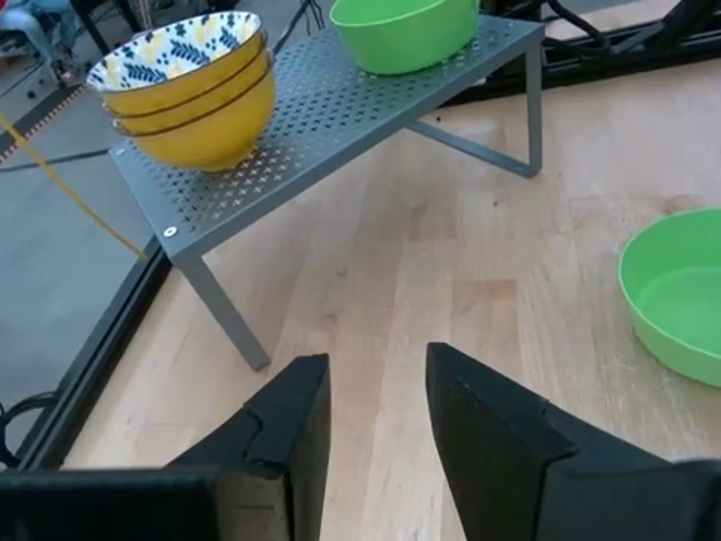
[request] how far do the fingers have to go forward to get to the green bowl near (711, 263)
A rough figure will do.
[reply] 20cm
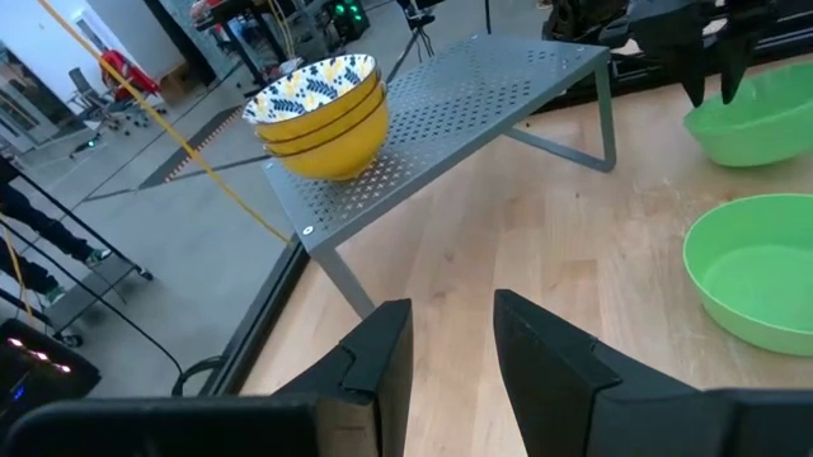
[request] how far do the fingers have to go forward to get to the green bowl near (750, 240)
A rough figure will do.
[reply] 19cm
